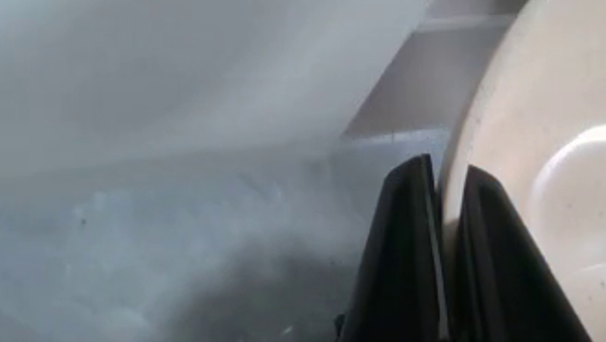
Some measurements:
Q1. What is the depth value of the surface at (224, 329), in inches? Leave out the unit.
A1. 29.6

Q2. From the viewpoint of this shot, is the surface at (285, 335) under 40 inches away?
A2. Yes.

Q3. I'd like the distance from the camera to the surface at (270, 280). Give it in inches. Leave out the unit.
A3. 30.3

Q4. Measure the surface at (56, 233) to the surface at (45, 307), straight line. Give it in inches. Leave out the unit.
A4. 3.3

